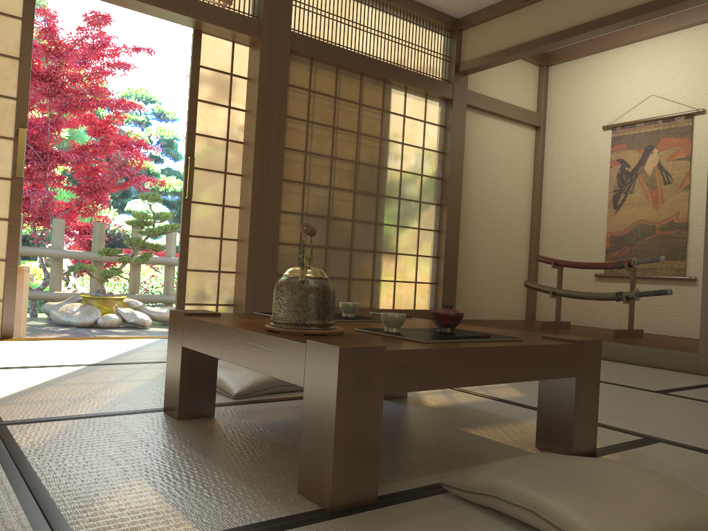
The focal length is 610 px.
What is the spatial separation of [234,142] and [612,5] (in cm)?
304

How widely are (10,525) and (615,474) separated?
1.27 meters

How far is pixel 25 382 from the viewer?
2.44 metres

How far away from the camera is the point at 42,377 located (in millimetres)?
2573

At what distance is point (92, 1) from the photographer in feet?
32.4

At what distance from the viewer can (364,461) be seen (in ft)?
4.41

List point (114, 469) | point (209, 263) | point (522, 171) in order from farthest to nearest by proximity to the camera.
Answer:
point (522, 171) > point (209, 263) > point (114, 469)

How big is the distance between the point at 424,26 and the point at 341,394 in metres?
5.08

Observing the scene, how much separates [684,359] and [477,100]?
10.3 ft

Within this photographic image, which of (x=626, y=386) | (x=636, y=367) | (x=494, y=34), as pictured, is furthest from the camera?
(x=494, y=34)

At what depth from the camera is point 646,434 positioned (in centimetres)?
217

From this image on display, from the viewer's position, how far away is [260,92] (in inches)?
180

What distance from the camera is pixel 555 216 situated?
6.50 m

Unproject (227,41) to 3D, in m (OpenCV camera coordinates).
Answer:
(-0.95, -1.69, 4.63)

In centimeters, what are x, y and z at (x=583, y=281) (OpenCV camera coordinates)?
(232, 16, 619)

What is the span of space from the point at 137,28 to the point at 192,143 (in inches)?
276

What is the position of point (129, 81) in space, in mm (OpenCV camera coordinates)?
(-3740, -3060, 10220)

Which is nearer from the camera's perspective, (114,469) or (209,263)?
(114,469)

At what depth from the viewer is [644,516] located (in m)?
1.18

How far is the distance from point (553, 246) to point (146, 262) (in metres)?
4.23

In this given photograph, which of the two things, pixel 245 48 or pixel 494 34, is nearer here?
pixel 245 48

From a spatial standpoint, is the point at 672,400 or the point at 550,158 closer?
the point at 672,400

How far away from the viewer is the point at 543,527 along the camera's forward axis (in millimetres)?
1215
